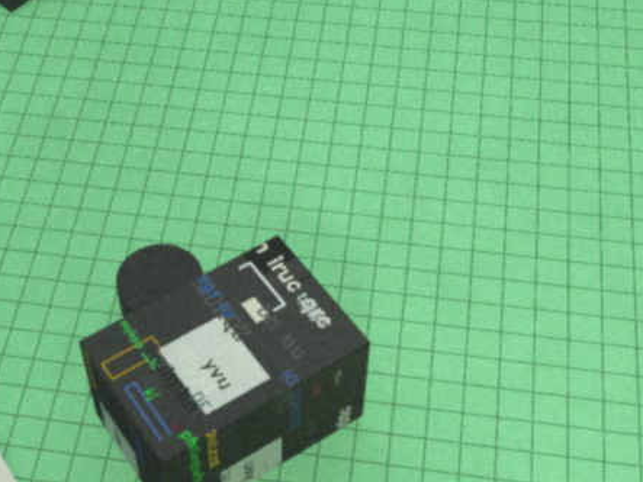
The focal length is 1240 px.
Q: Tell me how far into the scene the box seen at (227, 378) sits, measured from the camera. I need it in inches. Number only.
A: 21.4
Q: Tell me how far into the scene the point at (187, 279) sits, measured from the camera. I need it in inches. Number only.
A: 24.9
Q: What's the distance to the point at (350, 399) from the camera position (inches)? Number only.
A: 23.2
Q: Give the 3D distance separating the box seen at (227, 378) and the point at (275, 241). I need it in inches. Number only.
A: 3.1
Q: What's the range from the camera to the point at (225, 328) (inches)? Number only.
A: 22.0
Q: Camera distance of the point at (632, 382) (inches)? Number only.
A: 24.7
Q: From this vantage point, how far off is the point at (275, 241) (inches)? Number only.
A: 23.3
